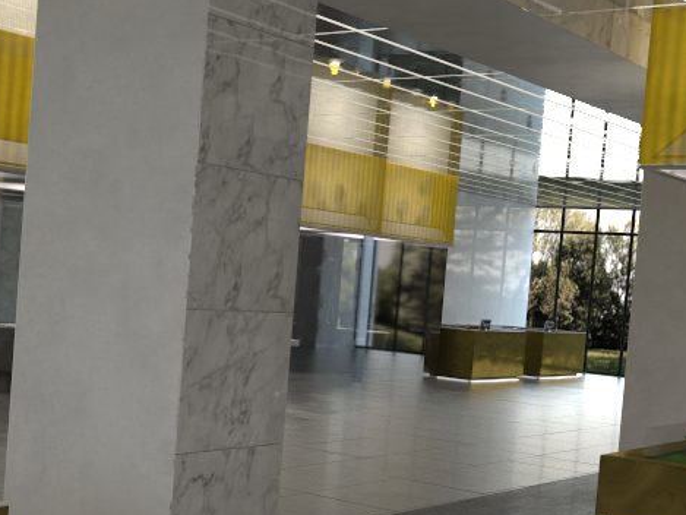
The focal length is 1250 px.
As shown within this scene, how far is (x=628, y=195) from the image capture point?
41690 millimetres

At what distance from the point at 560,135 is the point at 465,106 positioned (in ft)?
14.0

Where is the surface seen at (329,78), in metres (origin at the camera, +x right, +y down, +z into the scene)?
(-0.26, -2.90, 20.97)

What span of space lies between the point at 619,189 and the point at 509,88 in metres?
19.1

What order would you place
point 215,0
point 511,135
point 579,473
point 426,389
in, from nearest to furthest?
point 215,0 < point 579,473 < point 511,135 < point 426,389

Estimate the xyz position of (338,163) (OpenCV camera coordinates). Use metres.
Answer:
(-0.18, -2.31, 31.81)

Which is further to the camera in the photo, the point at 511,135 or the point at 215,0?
the point at 511,135

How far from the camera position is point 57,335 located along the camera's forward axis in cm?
908

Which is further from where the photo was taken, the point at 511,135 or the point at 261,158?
the point at 511,135

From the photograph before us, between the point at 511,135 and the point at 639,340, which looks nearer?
the point at 639,340

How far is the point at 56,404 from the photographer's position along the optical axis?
9.06 metres

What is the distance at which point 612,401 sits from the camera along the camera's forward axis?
1394 inches

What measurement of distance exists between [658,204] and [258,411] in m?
13.1

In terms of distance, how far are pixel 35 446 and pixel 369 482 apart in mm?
8470

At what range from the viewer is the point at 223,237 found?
884 cm

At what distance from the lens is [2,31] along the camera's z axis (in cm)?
1730

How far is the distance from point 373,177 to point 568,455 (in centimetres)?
1262

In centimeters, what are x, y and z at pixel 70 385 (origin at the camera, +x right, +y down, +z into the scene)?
(-197, 94, 900)

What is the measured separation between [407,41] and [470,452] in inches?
284

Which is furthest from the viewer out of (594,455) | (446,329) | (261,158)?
(446,329)

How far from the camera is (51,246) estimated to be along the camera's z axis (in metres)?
9.16

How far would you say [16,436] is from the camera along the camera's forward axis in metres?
9.24

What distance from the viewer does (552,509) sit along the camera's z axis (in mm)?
16442
